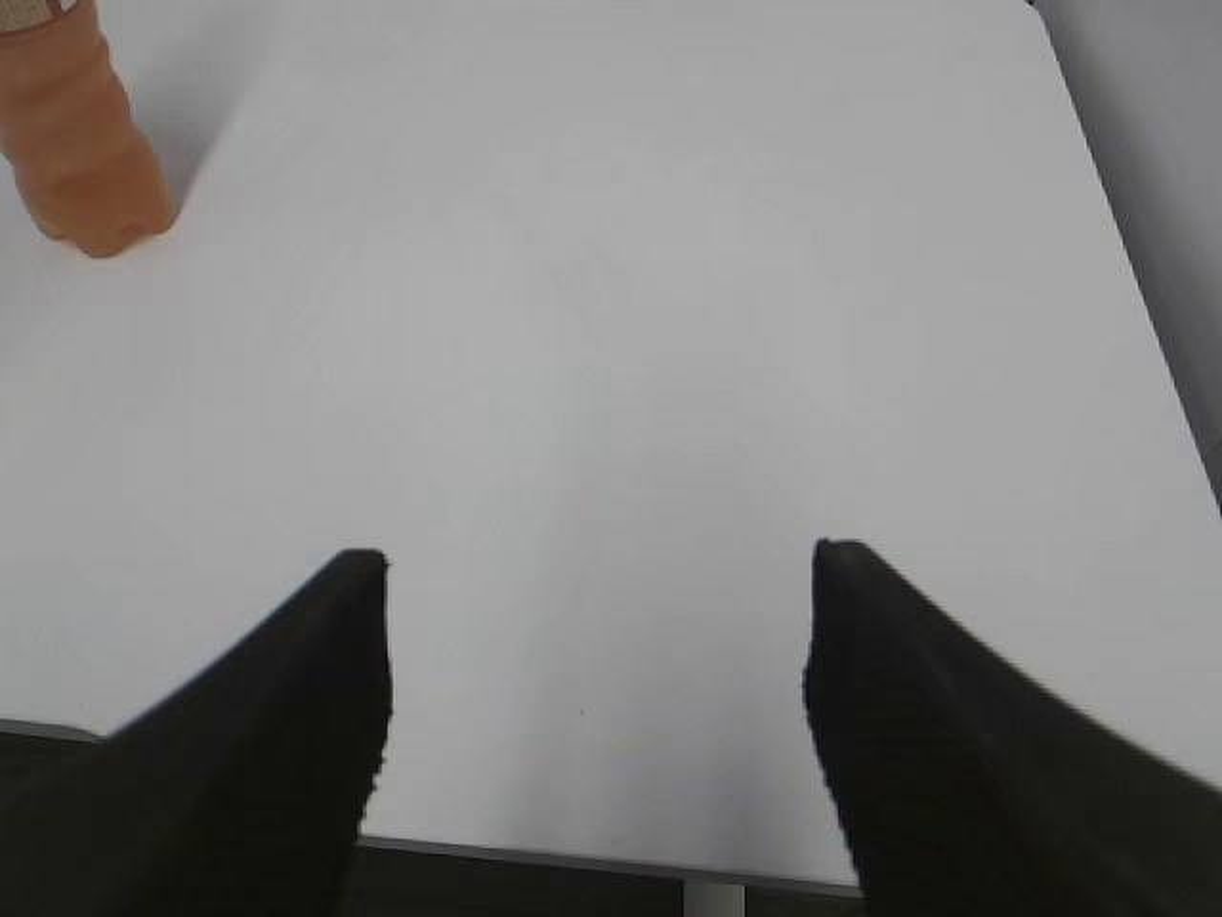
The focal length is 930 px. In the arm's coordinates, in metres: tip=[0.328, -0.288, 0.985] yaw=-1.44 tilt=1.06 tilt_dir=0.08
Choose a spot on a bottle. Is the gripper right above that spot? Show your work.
Bottle: at (86, 170)
Going straight down, the gripper lands at: (525, 909)
Offset right in the picture ≈ -0.203 m
Offset up in the picture ≈ 0.284 m
Picture right, in the arm's axes = (cos(yaw), sin(yaw)) = (cos(-1.44), sin(-1.44)) = (0.130, -0.991)
Picture up, in the arm's axes = (-sin(yaw), cos(yaw)) = (0.991, 0.130)
Move = offset right × picture right + offset up × picture up = -0.203 × (0.130, -0.991) + 0.284 × (0.991, 0.130) = (0.255, 0.238) m
Target = tip + move = (0.328, -0.288) + (0.255, 0.238) = (0.583, -0.050) m
Distance to move = √(0.255² + 0.238²) = 0.349 m
Lined up (within 0.02 m)? 0.349 ≥ 0.02, so no
